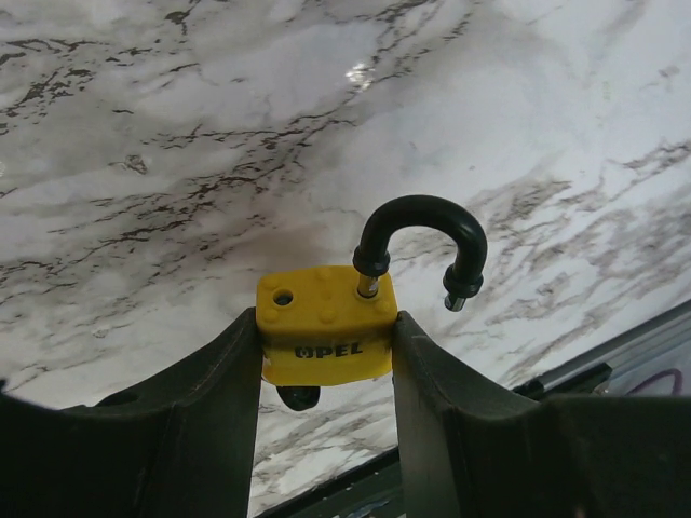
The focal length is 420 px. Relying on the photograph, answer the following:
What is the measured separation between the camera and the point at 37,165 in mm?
116

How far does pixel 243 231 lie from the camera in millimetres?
157

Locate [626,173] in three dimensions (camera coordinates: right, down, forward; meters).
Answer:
(0.161, -0.053, 0.242)

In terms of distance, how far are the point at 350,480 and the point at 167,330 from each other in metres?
0.241

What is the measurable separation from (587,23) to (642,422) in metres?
0.187

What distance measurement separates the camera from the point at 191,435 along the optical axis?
0.073 m

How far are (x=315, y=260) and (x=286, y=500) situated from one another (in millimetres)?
222

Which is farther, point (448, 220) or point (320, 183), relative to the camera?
point (320, 183)

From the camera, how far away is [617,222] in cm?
27.2

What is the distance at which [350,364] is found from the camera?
13.7 cm

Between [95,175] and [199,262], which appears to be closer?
[95,175]

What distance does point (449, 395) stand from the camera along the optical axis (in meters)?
0.074

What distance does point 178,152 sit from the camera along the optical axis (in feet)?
0.427

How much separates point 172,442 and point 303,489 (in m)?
0.284

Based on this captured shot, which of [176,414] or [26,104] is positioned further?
[26,104]

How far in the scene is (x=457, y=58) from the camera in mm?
152

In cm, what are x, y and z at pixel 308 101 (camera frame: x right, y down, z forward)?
(-1.3, -5.3, 13.8)
